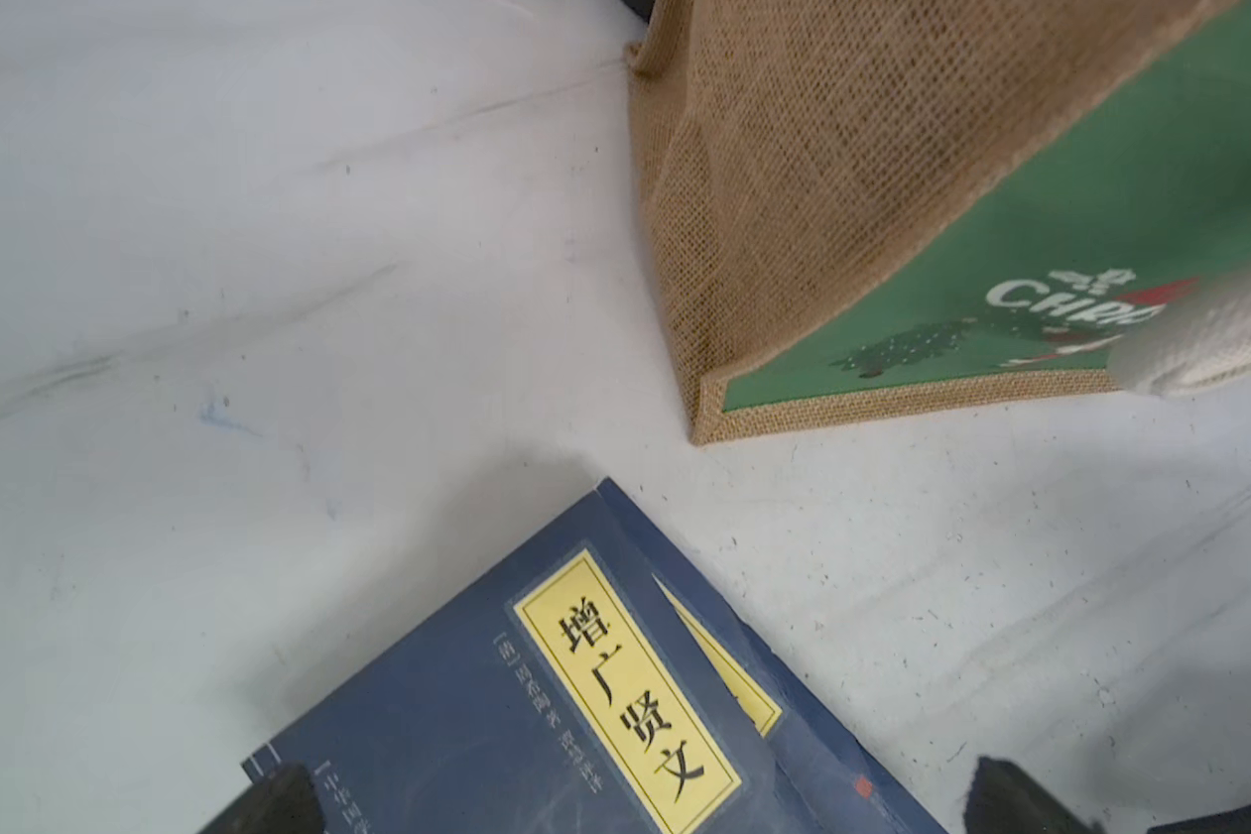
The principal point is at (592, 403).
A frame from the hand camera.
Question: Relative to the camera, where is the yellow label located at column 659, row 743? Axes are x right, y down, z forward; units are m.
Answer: 0.010, 0.103, 0.222

